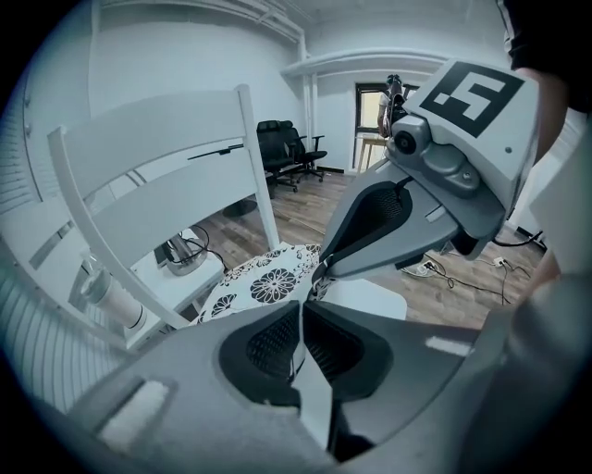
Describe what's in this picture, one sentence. A fisheye view of a room with a wood-look floor shows gray gripper jaws in the foreground near a white chair with a lacy patterned cloth, another gripper with a black-and-white marker, and black office chairs in the background.
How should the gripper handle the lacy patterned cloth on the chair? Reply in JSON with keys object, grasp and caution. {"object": "lacy patterned cloth", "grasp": "pinch a loose edge or fold between the fingertips", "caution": "lift slowly so the cutout pattern doesn't snag or tear"}
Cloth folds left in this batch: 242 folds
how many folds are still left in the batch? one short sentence There are 242 folds left in the batch.
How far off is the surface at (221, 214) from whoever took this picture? Roughly 65.4 inches from the viewpoint.
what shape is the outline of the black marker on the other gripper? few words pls Roughly square
